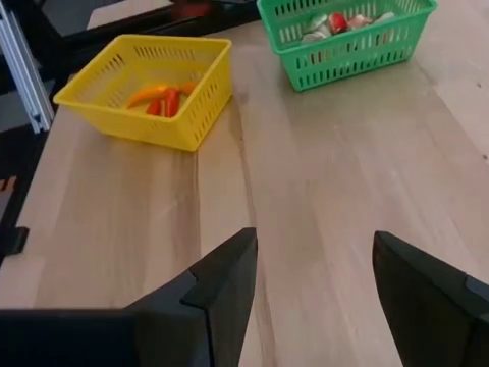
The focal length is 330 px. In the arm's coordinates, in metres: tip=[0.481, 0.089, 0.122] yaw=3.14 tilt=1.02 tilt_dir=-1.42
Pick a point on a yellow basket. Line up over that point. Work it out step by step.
Yellow basket: at (141, 61)
Going straight down, the gripper lands at: (353, 332)
Gap right in the picture ≈ -0.210 m
Gap up in the picture ≈ 0.303 m
Picture right, in the arm's axes = (cos(yaw), sin(yaw)) = (cos(3.14), sin(3.14)) = (-1.000, 0.002)
Picture up, in the arm's axes = (-sin(yaw), cos(yaw)) = (-0.002, -1.000)
Move = gap right · picture right + gap up · picture up = -0.210 · (-1.000, 0.002) + 0.303 · (-0.002, -1.000) = (0.209, -0.303) m
New position = tip + move = (0.481, 0.089) + (0.209, -0.303) = (0.690, -0.214) m
Distance to move = √(0.209² + (-0.303)²) = 0.368 m
Lined up to begin with (within 0.02 m)? 0.368 ≥ 0.02, so no
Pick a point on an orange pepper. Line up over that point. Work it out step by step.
Orange pepper: at (153, 92)
Going straight down, the gripper lands at: (353, 332)
Gap right in the picture ≈ -0.191 m
Gap up in the picture ≈ 0.258 m
Picture right, in the arm's axes = (cos(yaw), sin(yaw)) = (cos(3.14), sin(3.14)) = (-1.000, 0.002)
Picture up, in the arm's axes = (-sin(yaw), cos(yaw)) = (-0.002, -1.000)
Move = gap right · picture right + gap up · picture up = -0.191 · (-1.000, 0.002) + 0.258 · (-0.002, -1.000) = (0.190, -0.258) m
New position = tip + move = (0.481, 0.089) + (0.190, -0.258) = (0.671, -0.169) m
Distance to move = √(0.190² + (-0.258)²) = 0.320 m
Lined up to begin with (within 0.02 m)? 0.320 ≥ 0.02, so no
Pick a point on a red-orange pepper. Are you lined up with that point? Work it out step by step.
Red-orange pepper: at (173, 101)
Going straight down, the gripper lands at: (353, 332)
Gap right in the picture ≈ -0.162 m
Gap up in the picture ≈ 0.236 m
Picture right, in the arm's axes = (cos(yaw), sin(yaw)) = (cos(3.14), sin(3.14)) = (-1.000, 0.002)
Picture up, in the arm's axes = (-sin(yaw), cos(yaw)) = (-0.002, -1.000)
Move = gap right · picture right + gap up · picture up = -0.162 · (-1.000, 0.002) + 0.236 · (-0.002, -1.000) = (0.162, -0.236) m
New position = tip + move = (0.481, 0.089) + (0.162, -0.236) = (0.643, -0.147) m
Distance to move = √(0.162² + (-0.236)²) = 0.286 m
Lined up (within 0.02 m)? 0.286 ≥ 0.02, so no
